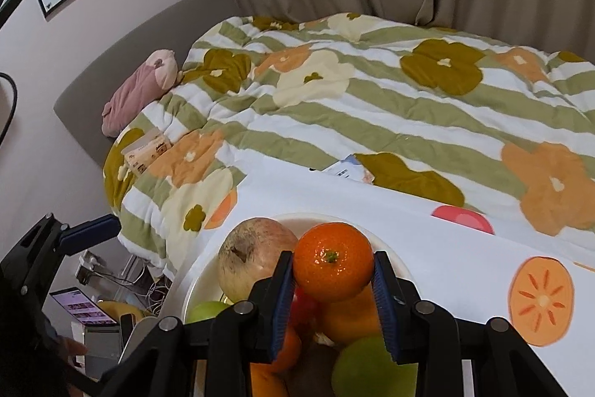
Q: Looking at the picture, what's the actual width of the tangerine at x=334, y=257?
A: Looks like 3.5 centimeters.
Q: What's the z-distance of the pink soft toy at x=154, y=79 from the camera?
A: It's about 67.0 centimeters away.
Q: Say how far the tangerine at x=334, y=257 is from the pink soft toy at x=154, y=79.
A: Best guess: 94.7 centimeters.
